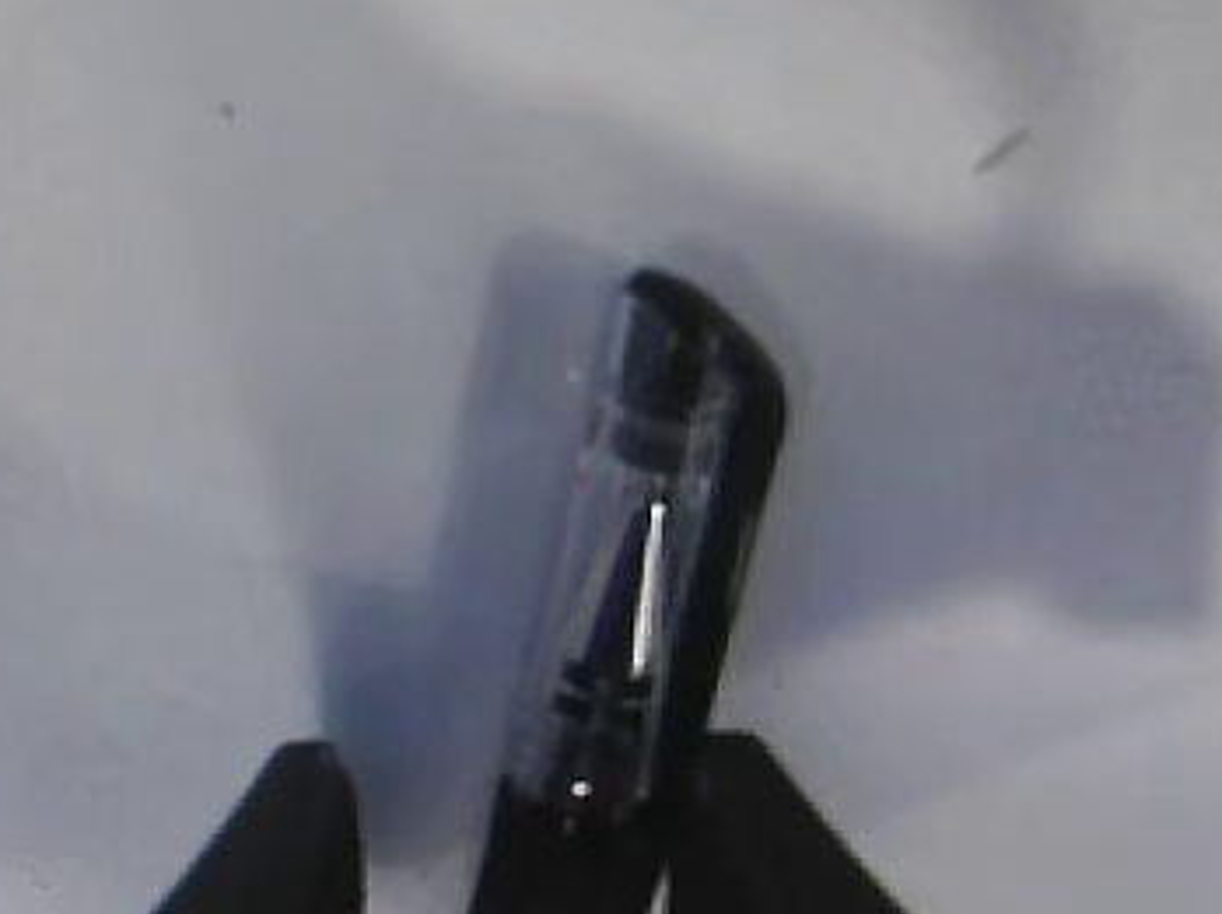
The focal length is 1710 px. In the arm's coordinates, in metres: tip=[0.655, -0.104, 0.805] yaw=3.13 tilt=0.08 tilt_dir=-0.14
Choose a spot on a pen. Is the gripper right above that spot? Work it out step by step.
Pen: at (688, 407)
Going straight down, the gripper lands at: (502, 790)
Error right in the image ≈ 0.012 m
Error up in the image ≈ 0.030 m
Image right, in the arm's axes = (cos(yaw), sin(yaw)) = (cos(3.13), sin(3.13)) = (-1.000, 0.012)
Image up, in the arm's axes = (-sin(yaw), cos(yaw)) = (-0.012, -1.000)
Move = error right × image right + error up × image up = 0.012 × (-1.000, 0.012) + 0.030 × (-0.012, -1.000) = (-0.012, -0.030) m
New position = tip + move = (0.655, -0.104) + (-0.012, -0.030) = (0.643, -0.134) m
Length of the move = √((-0.012)² + (-0.030)²) = 0.032 m
Lined up (within 0.02 m)? 0.032 ≥ 0.02, so no
